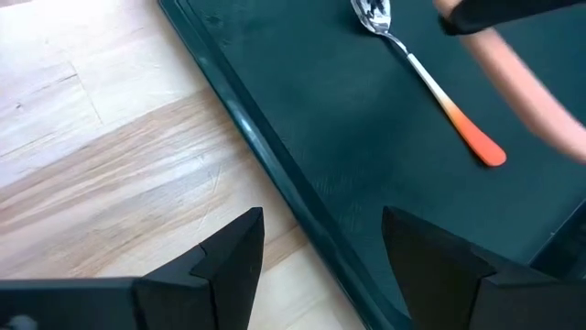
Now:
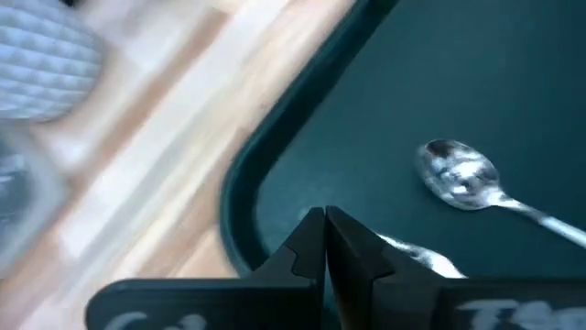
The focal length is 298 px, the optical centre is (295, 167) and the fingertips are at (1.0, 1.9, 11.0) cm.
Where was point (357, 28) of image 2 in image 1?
out of view
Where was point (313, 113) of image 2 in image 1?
out of view
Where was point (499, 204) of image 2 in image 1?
[385, 35]
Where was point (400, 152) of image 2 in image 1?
out of view
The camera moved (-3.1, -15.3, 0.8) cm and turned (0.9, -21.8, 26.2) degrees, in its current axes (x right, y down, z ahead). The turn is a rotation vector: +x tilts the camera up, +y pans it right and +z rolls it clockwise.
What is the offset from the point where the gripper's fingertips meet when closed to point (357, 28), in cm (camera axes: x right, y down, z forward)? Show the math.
Match in image 1: out of view, so can't triangulate
Estimated depth ≈ 24.1 cm
Right of the camera = (x - centre x) × depth / focal length = (357 - 295) × 24.1 / 298 = 5.0 cm
Down from the camera = (y - centre y) × depth / focal length = (28 - 167) × 24.1 / 298 = -11.2 cm
Offset = (right, down, depth) - fingertips = (5.0, -11.2, 24.1) - (1.0, 1.9, 11.0) = (4.0, -13.1, 13.1) cm
Is that point where the fingertips would close? no
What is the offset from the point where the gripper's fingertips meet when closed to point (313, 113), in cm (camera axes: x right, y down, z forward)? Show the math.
Match in image 1: out of view, so can't triangulate
Estimated depth ≈ 23.8 cm
Right of the camera = (x - centre x) × depth / focal length = (313 - 295) × 23.8 / 298 = 1.4 cm
Down from the camera = (y - centre y) × depth / focal length = (113 - 167) × 23.8 / 298 = -4.3 cm
Offset = (right, down, depth) - fingertips = (1.4, -4.3, 23.8) - (1.0, 1.9, 11.0) = (0.4, -6.2, 12.8) cm
Is that point where the fingertips would close? no
